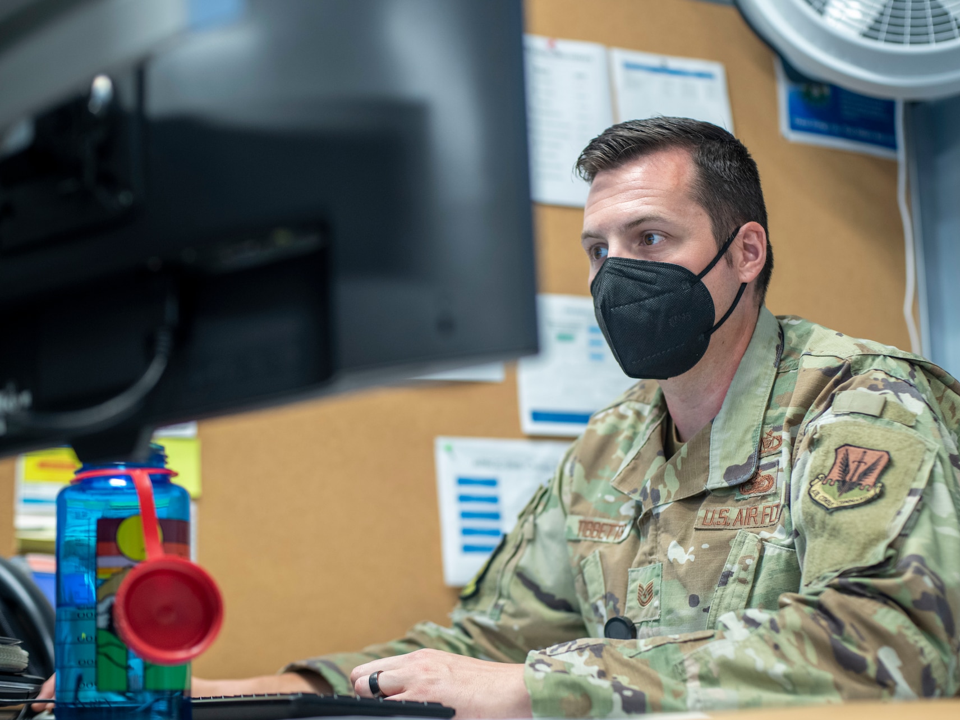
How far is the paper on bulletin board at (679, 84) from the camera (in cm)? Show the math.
Endpoints: (612, 84), (727, 94)
Actual span ≈ 17.2 cm
Span in pixels = √((727 - 612)² + (94 - 84)²) = 115 px
Focal length ≈ 2930 px
Depth = focal length × actual span / span in pixels = 2930 × 17.2 / 115 = 438.2 cm
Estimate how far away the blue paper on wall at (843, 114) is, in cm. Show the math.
Endpoints: (779, 98), (896, 140)
Actual span ≈ 19.0 cm
Span in pixels = √((896 - 779)² + (140 - 98)²) = 124 px
Depth = focal length × actual span / span in pixels = 2930 × 19.0 / 124 = 449.0 cm
